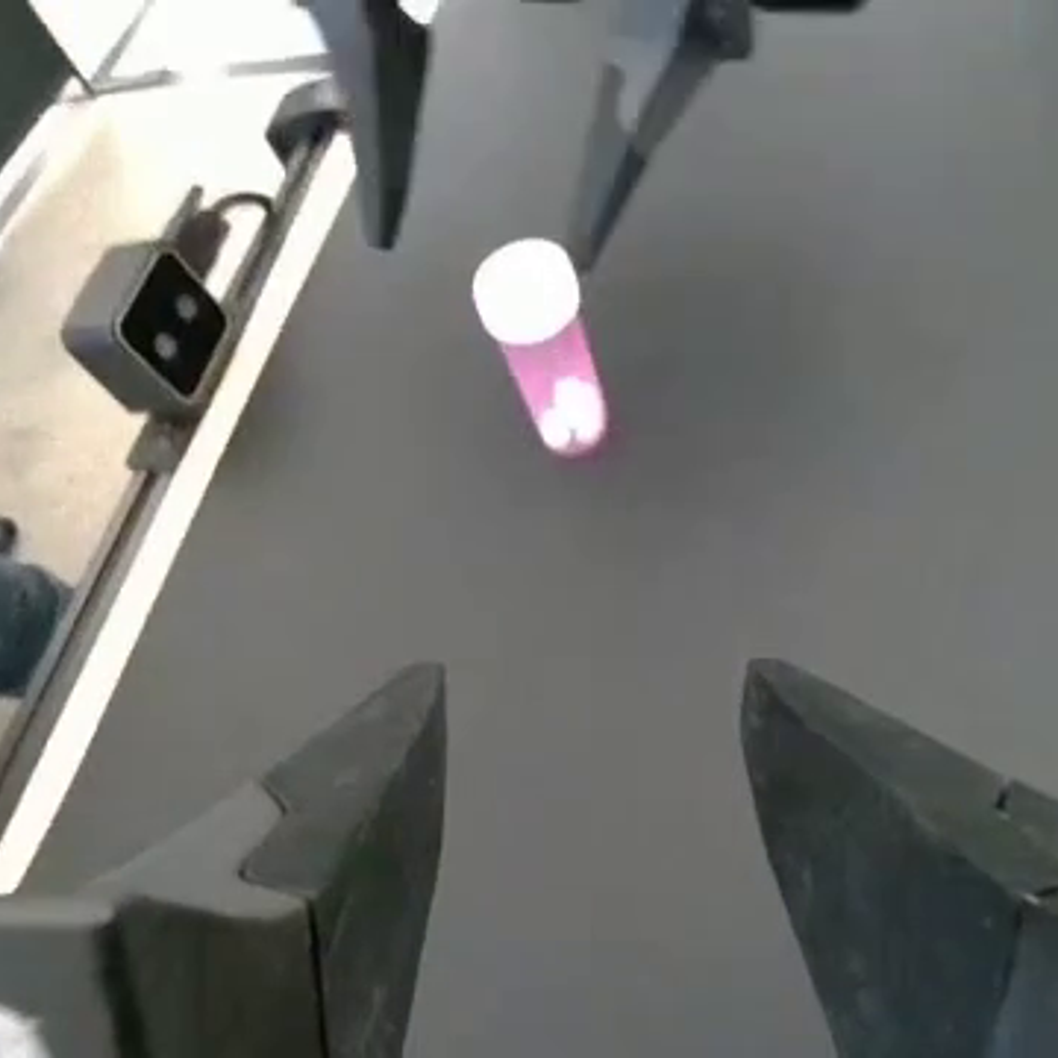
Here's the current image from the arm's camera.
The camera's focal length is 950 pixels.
How far back from the lens is the pink white-capped bottle?
0.248 m
How wide is the pink white-capped bottle, for grasping purposes?
0.022 m
